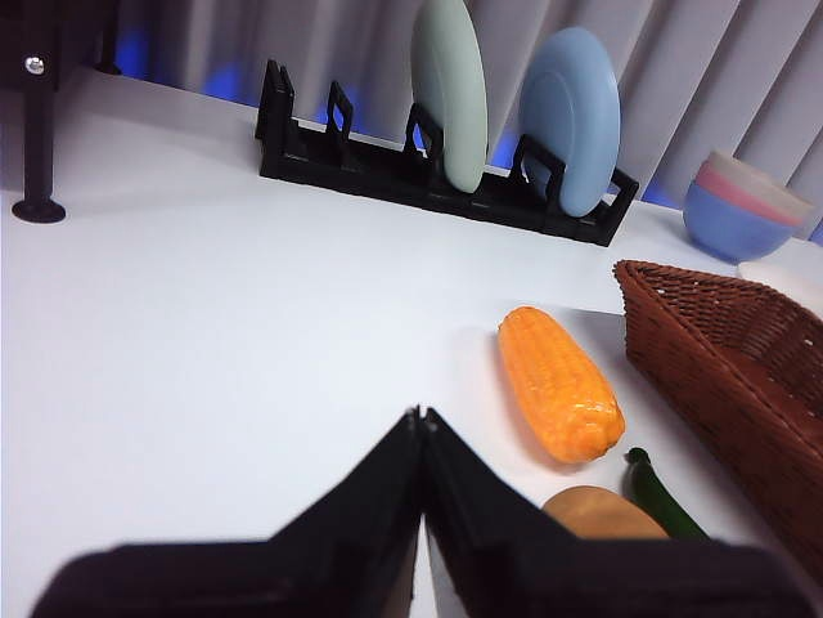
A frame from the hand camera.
> What distance along the pointing axis separates the jaws from the corn? Reply in plain English.
Still 14.8 centimeters.
> which way to nudge the arm for the corn, left or right
Reply in plain English.
right
> Determine if the basket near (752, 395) is positioned left of the end effector. (Y/N)
N
> Tell me how to nudge the arm so it's aiming right at the cucumber. Reply in plain English.
11.8 centimeters right and 12.4 centimeters down, then it's aligned.
> What's the z-distance of the cucumber from the camera? Reply in plain English.
Depth: 30.9 centimeters.
